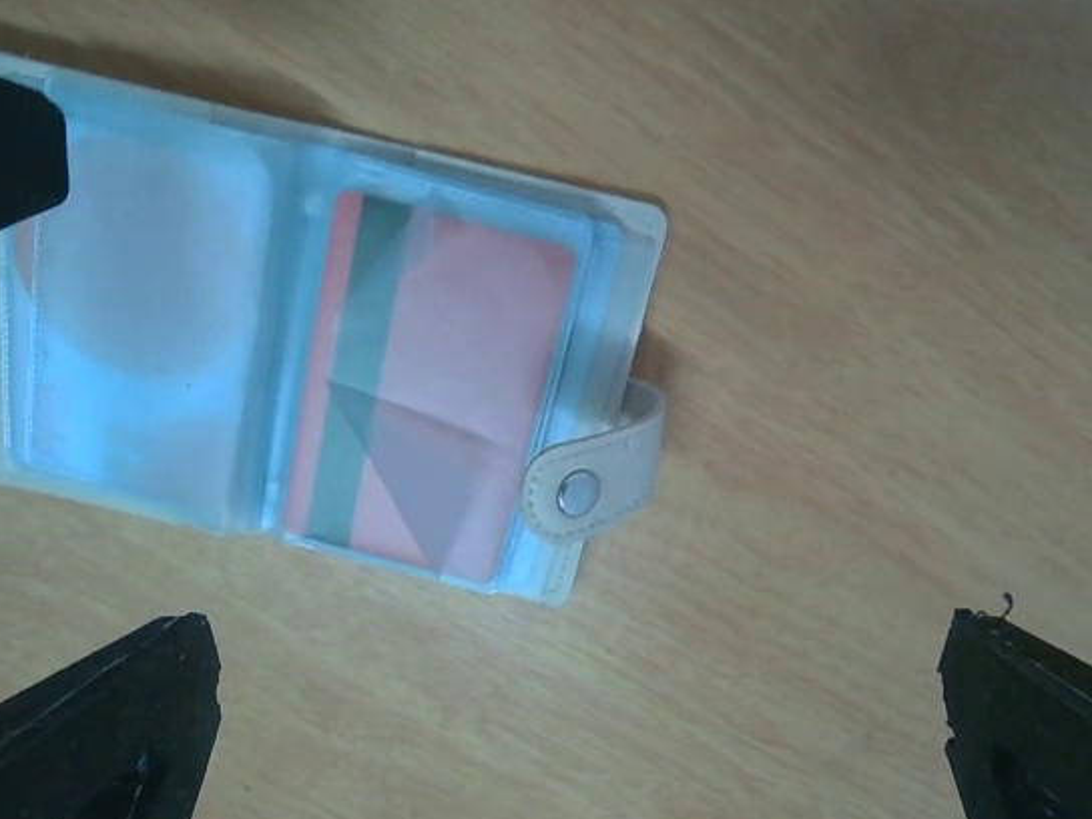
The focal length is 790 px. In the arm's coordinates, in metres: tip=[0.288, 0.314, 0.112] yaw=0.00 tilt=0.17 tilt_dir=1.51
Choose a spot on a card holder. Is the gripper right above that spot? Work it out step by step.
Card holder: pixel (334, 342)
Spot straight below the gripper: (575, 449)
Gap right in the image: about -0.055 m
Gap up in the image: about 0.016 m
Image right, in the arm's axes = (cos(yaw), sin(yaw)) = (cos(0.00), sin(0.00)) = (1.000, 0.000)
Image up, in the arm's axes = (-sin(yaw), cos(yaw)) = (0.000, 1.000)
Move = gap right * image right + gap up * image up = -0.055 * (1.000, 0.000) + 0.016 * (0.000, 1.000) = (-0.055, 0.016) m
Goal = tip + move = (0.288, 0.314) + (-0.055, 0.016) = (0.233, 0.330) m
Distance to move = sqrt((-0.055)^2 + 0.016^2) = 0.057 m
Lined up (within 0.02 m)? 0.057 >= 0.02, so no
